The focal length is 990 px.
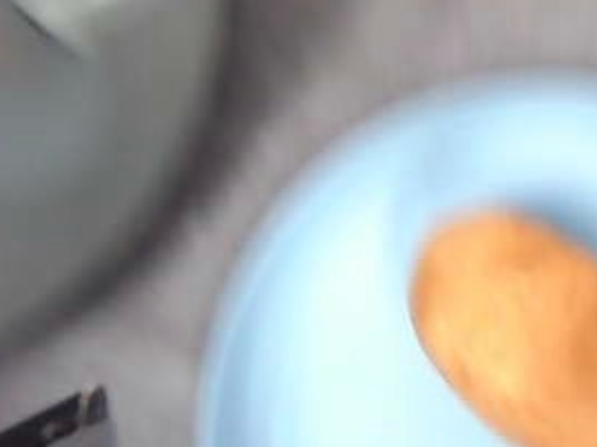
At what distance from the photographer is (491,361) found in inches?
9.96

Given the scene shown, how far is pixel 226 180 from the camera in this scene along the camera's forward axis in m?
0.348

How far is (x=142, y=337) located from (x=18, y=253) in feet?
0.211

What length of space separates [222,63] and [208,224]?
59 millimetres

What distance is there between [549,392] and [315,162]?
128mm

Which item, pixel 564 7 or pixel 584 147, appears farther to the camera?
pixel 564 7

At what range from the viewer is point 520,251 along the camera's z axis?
259 mm

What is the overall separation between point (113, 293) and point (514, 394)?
0.153 metres

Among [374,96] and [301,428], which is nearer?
[301,428]

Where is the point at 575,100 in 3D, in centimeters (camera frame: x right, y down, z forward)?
(8.5, -3.8, 29.7)

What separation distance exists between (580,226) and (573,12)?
78mm

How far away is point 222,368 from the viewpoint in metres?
0.307

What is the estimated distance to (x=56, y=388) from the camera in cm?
34.7

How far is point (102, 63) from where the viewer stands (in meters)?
0.271

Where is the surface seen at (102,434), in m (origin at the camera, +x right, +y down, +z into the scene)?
(-0.024, 0.026, 0.129)

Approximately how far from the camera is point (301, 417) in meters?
0.315

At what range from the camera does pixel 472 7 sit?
0.340 metres

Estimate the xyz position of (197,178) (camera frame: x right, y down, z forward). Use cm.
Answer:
(-3.4, -1.6, 35.1)

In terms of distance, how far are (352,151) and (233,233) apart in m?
0.056

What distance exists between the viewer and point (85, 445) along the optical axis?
0.122m

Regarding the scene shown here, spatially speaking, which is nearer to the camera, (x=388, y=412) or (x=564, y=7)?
(x=388, y=412)
